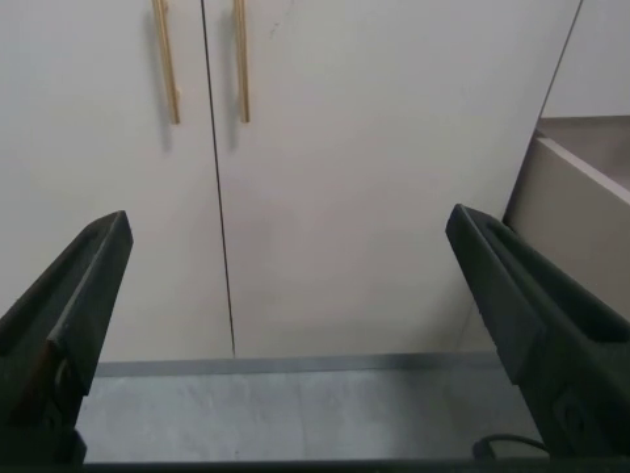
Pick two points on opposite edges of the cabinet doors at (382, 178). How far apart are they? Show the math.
Real size ~ 39.9 cm
Edges: (221, 178), (515, 178)
Size in pixels = 515 - 221 = 294 px
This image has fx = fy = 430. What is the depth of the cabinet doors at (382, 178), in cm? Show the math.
Depth = focal length * real size / size in pixels = 430 * 39.9 / 294 = 58.4 cm
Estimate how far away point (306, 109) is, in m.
0.52
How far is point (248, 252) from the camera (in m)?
0.65
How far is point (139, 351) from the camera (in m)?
0.79
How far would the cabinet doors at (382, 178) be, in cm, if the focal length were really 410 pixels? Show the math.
Depth = focal length * real size / size in pixels = 410 * 39.9 / 294 = 55.6 cm
